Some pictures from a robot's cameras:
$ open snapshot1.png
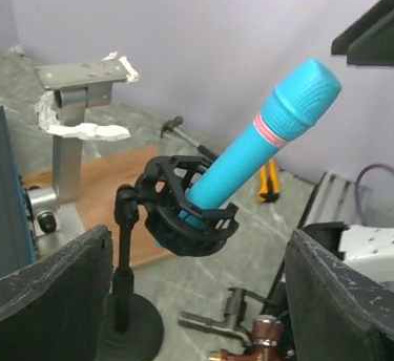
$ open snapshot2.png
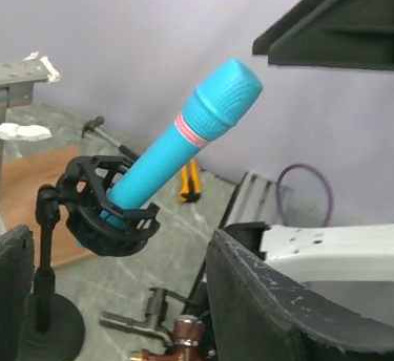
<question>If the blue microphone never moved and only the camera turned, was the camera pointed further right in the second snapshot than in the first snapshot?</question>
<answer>yes</answer>
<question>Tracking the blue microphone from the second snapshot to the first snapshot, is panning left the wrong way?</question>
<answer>yes</answer>
